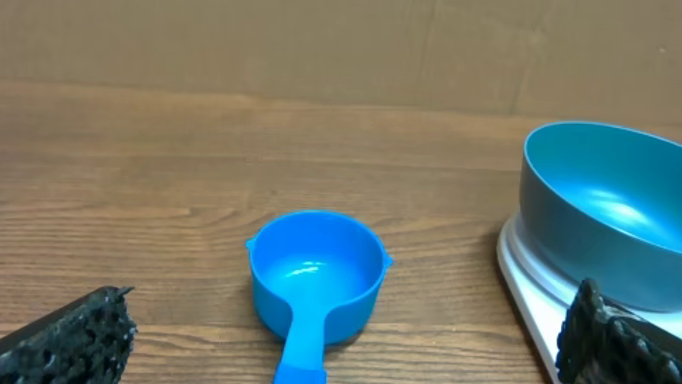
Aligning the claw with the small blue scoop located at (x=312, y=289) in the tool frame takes 3 cm left and 16 cm down.
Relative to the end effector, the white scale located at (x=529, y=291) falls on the right.
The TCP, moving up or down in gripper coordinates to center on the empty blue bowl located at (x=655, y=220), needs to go 14 cm down.
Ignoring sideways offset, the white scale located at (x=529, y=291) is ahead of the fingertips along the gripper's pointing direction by 17 cm.
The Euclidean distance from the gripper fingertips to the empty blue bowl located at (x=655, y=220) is 37 cm.
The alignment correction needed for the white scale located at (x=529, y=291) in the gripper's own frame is 12 cm right and 16 cm down.
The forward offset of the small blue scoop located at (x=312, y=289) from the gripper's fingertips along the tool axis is 17 cm.
